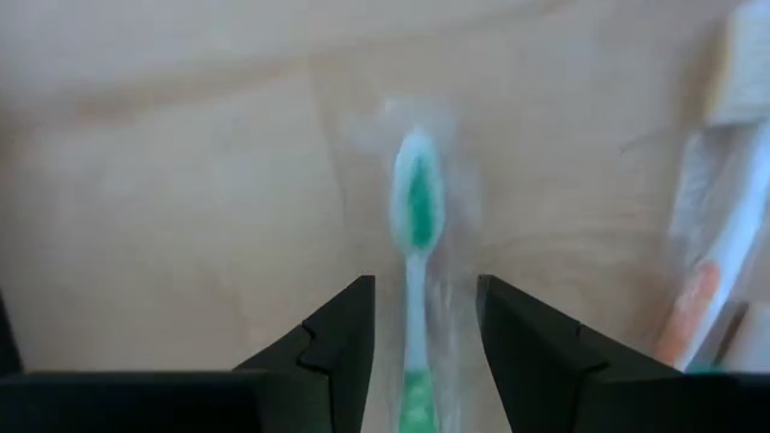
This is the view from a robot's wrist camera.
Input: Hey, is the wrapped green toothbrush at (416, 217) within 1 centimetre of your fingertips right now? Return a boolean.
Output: False
